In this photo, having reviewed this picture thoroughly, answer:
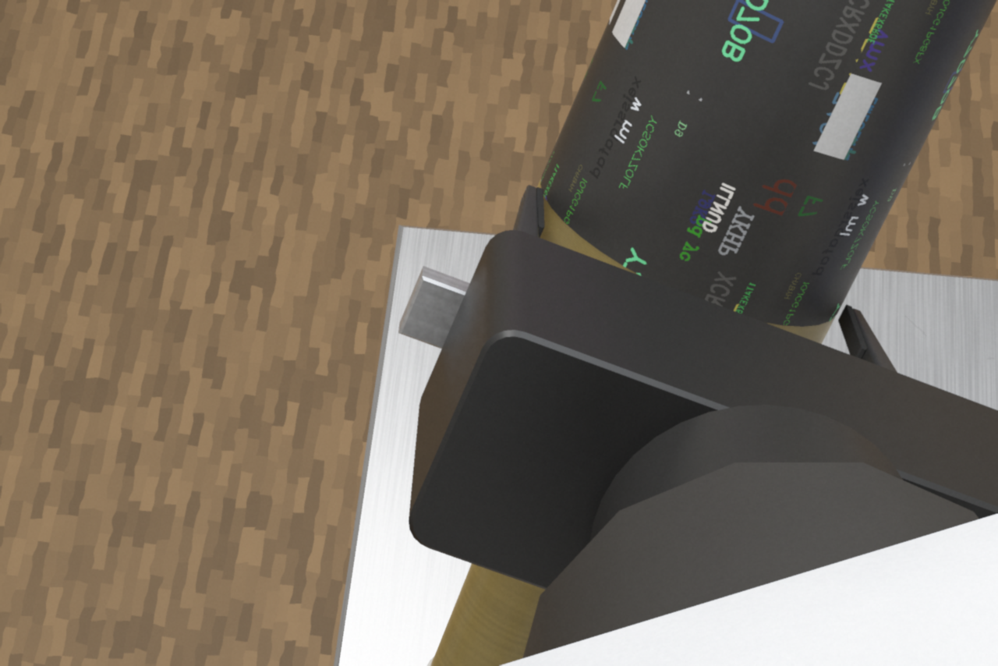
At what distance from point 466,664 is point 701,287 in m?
0.13

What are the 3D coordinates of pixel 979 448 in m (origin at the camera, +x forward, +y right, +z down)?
(0.382, 0.087, 0.021)

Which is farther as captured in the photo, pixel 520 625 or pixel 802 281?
pixel 520 625

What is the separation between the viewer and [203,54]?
176.3cm

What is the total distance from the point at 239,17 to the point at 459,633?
131.8 centimetres

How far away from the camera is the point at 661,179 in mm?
452

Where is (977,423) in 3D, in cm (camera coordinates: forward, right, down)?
(39.3, 9.0, 1.7)

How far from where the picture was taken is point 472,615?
524mm

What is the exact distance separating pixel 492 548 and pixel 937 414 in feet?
0.29

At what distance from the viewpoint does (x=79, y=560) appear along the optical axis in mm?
1531

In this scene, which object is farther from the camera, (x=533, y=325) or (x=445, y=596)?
(x=445, y=596)

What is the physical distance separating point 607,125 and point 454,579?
244 mm

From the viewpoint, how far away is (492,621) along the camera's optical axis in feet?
1.71

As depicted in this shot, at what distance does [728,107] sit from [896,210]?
1281 millimetres

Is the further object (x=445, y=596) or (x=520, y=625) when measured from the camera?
(x=445, y=596)

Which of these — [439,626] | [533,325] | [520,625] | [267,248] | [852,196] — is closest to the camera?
[533,325]

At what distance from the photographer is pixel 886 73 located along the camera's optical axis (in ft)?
1.44

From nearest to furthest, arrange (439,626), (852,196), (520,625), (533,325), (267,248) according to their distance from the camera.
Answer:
(533,325), (852,196), (520,625), (439,626), (267,248)

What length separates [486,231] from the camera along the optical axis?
1678 mm

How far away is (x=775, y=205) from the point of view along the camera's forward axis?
0.45 metres

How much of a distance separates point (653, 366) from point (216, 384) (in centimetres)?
127.3

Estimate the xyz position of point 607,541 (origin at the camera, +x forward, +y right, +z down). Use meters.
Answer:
(0.304, 0.016, 0.030)

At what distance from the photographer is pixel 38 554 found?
153.3 centimetres
